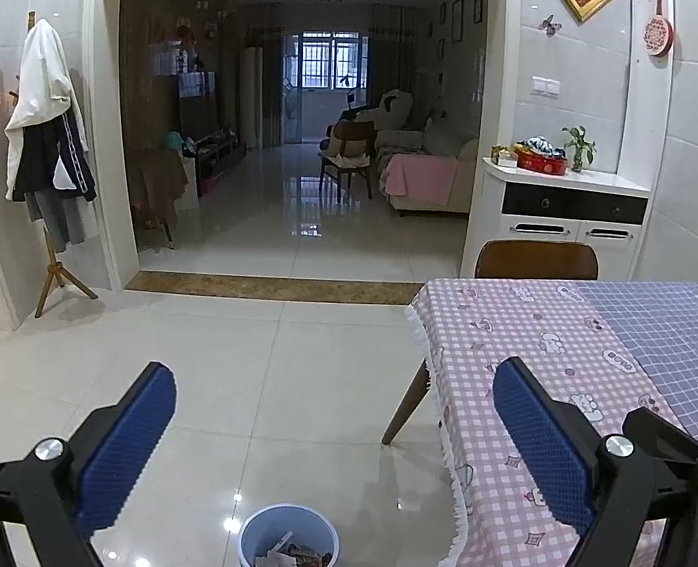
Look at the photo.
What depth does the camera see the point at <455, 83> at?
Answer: 440 centimeters.
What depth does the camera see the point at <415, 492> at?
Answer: 124 centimeters.
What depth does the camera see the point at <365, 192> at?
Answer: 432 centimeters.
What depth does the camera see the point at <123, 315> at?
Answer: 205 centimeters.
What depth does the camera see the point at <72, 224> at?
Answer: 173 centimeters.
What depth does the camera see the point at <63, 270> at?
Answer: 203 centimeters.
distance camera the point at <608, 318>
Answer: 90 centimeters.
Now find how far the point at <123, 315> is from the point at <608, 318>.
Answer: 227 centimeters.
